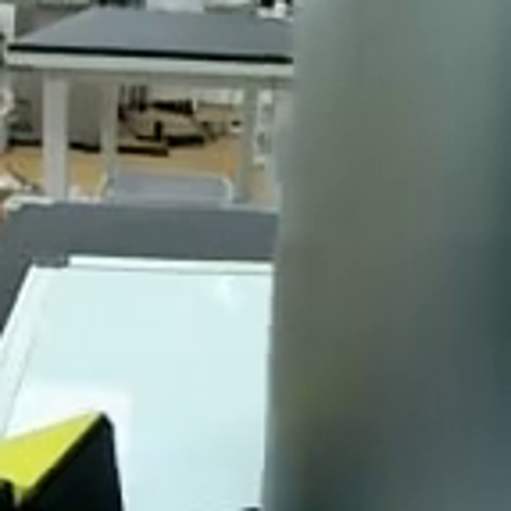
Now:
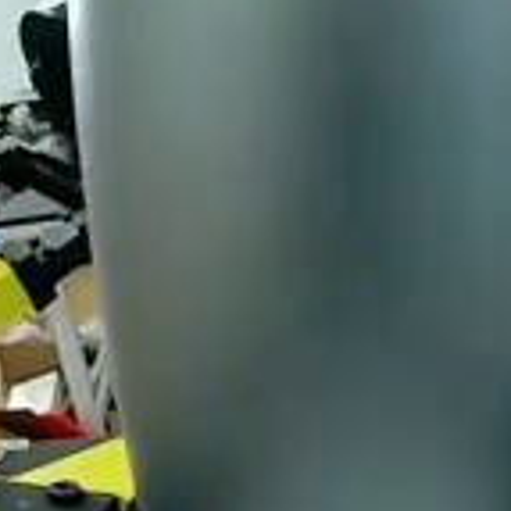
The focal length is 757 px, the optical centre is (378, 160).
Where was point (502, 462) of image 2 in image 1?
on the gripper
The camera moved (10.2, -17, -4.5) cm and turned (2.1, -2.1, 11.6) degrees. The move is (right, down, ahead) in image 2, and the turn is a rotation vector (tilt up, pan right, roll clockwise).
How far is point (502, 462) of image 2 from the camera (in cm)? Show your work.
Same point in image 1: it moves with the camera, so can't triangulate
Estimated depth ~ 6.9 cm
